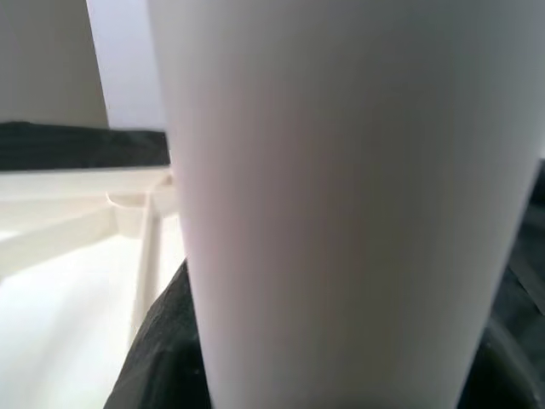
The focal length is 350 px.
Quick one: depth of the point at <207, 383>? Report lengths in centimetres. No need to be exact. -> Around 6 cm.
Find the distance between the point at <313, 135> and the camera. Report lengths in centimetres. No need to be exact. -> The camera is 4 cm from the point at <313, 135>.
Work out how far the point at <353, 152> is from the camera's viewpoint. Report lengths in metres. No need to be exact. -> About 0.04 m from the camera.
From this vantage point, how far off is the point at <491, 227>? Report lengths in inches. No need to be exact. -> It's 2 in away.
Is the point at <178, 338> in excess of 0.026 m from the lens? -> Yes
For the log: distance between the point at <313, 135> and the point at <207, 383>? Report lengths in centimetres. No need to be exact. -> Close to 5 cm.
